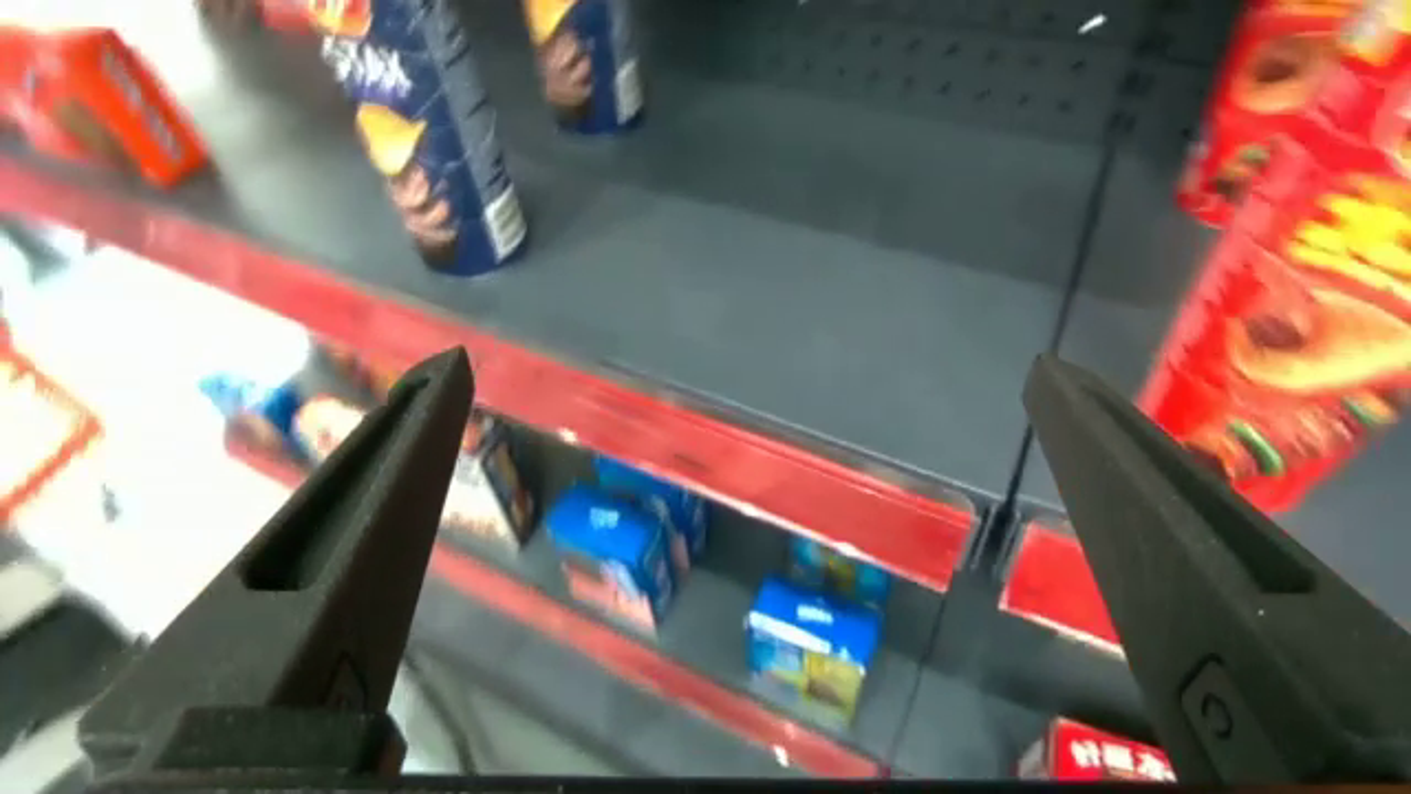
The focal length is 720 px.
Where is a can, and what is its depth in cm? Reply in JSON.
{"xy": [393, 40], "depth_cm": 31.3}
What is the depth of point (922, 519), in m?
0.301
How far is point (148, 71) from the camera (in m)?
0.477
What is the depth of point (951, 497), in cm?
29.8
